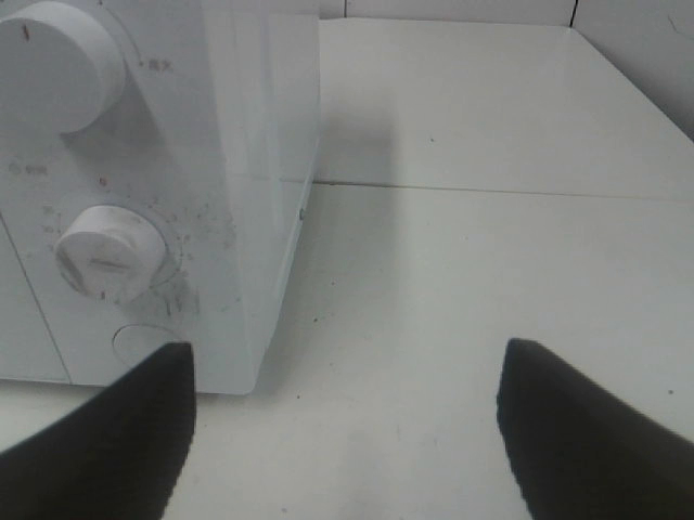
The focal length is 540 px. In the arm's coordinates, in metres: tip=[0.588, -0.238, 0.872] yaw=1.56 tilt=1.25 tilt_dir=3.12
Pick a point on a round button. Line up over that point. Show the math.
Round button: at (146, 341)
Where the gripper would land: below the picture
Offset right in the picture: about -0.086 m
Offset up in the picture: about 0.093 m
Picture right, in the arm's axes = (cos(yaw), sin(yaw)) = (cos(1.56), sin(1.56)) = (0.011, 1.000)
Picture up, in the arm's axes = (-sin(yaw), cos(yaw)) = (-1.000, 0.011)
Move = offset right * picture right + offset up * picture up = -0.086 * (0.011, 1.000) + 0.093 * (-1.000, 0.011) = (-0.094, -0.085) m
Target = tip + move = (0.588, -0.238) + (-0.094, -0.085) = (0.494, -0.323) m
Length of the move = sqrt((-0.094)^2 + (-0.085)^2) = 0.127 m
Lined up before moving (within 0.02 m)? 0.127 >= 0.02, so no
